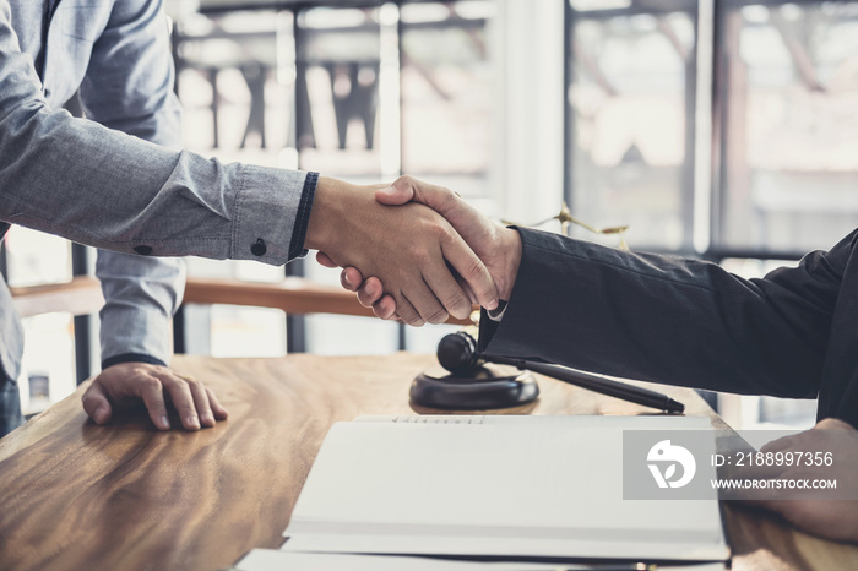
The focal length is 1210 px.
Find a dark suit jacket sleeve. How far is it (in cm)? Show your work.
Location: (672, 317)
Edges: (484, 321), (830, 328)
Size in the image = √((830 - 484)² + (328 - 321)²) = 346 px
Physical size ≈ 29.9 cm
Depth = focal length · physical size / size in the image = 1210 · 29.9 / 346 = 104.6 cm
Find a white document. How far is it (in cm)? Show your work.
Location: (495, 493)
Edges: (304, 485), (716, 504)
Size in the image = √((716 - 304)² + (504 - 485)²) = 412 px
Physical size ≈ 28.1 cm
Depth = focal length · physical size / size in the image = 1210 · 28.1 / 412 = 82.5 cm
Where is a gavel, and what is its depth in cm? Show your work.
Location: (472, 360)
Edges: (438, 348), (683, 404)
Size in the image = √((683 - 438)² + (404 - 348)²) = 251 px
Physical size ≈ 23.0 cm
Depth = focal length · physical size / size in the image = 1210 · 23.0 / 251 = 110.9 cm
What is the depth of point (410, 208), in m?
1.15
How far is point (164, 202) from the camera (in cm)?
103.1
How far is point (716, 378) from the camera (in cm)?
104.4
